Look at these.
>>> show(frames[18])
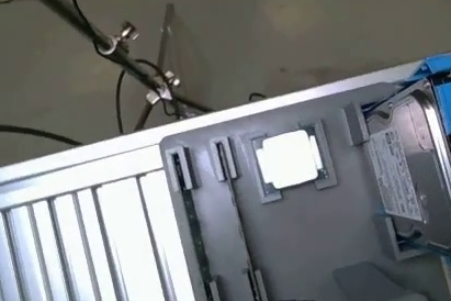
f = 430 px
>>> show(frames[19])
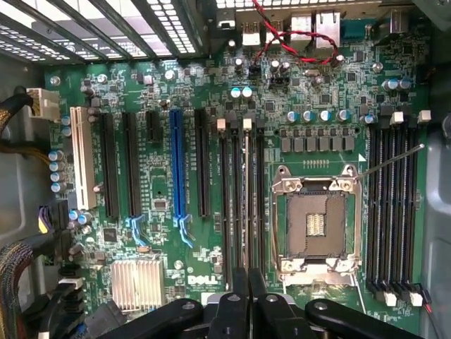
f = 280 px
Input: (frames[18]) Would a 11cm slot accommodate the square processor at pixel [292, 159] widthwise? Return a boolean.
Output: true
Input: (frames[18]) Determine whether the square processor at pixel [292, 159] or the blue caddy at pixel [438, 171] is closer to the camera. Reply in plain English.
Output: Pretty sure it's the blue caddy.
